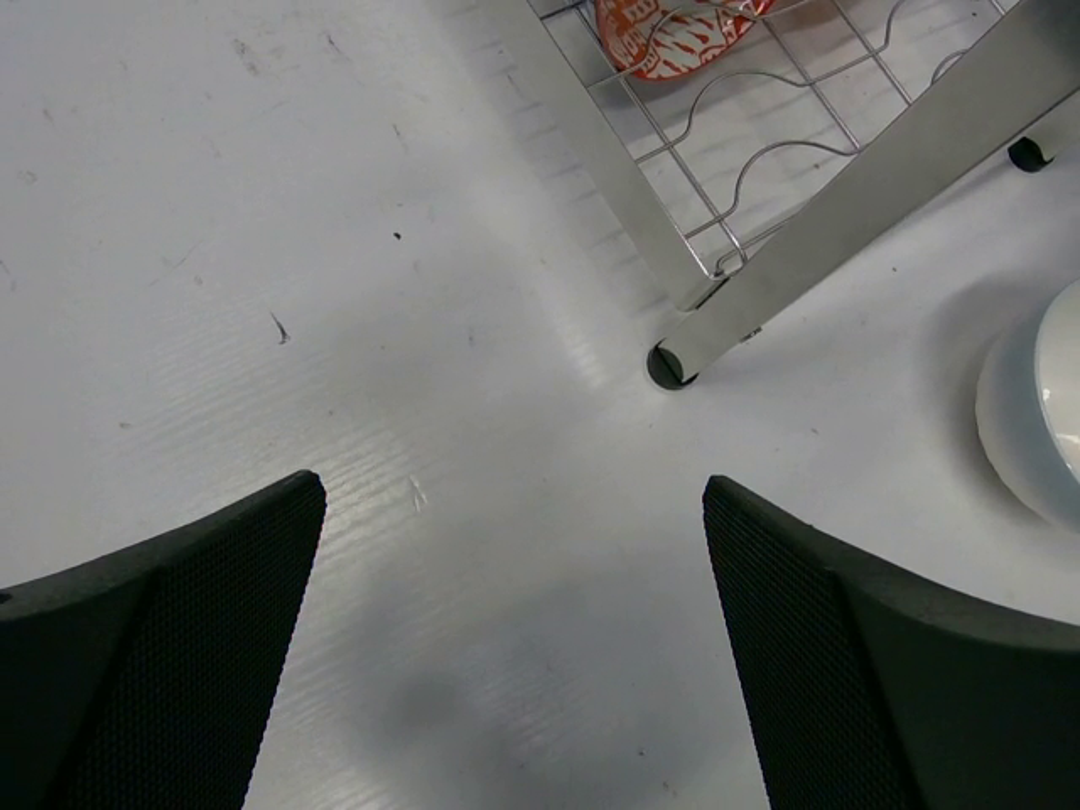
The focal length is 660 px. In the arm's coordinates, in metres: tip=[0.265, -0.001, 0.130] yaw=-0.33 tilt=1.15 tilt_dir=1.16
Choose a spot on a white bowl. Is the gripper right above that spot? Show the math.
White bowl: at (1030, 380)
Where the gripper would land: (474, 530)
Gap right in the image: about 0.216 m
Gap up in the image: about 0.059 m
Image right, in the arm's axes = (cos(yaw), sin(yaw)) = (cos(-0.33), sin(-0.33)) = (0.946, -0.324)
Image up, in the arm's axes = (-sin(yaw), cos(yaw)) = (0.324, 0.946)
Move = gap right * image right + gap up * image up = 0.216 * (0.946, -0.324) + 0.059 * (0.324, 0.946) = (0.223, -0.014) m
Target = tip + move = (0.265, -0.001) + (0.223, -0.014) = (0.488, -0.015) m
Length of the move = sqrt(0.223^2 + (-0.014)^2) = 0.223 m
Lined up (within 0.02 m)? 0.223 >= 0.02, so no
